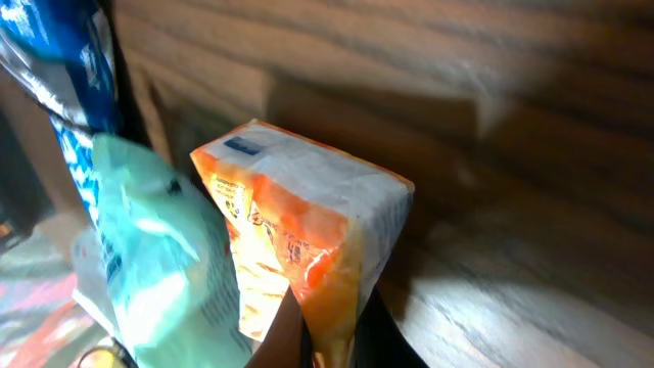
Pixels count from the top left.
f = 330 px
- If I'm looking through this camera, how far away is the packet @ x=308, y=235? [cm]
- 6.6 centimetres
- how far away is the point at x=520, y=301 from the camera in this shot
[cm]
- 7.5 centimetres
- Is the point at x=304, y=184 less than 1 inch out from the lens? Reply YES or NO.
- NO
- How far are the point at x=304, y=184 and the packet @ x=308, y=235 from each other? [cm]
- 1.2 centimetres
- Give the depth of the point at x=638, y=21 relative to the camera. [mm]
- 44 millimetres
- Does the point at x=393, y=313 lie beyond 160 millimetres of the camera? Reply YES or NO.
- NO
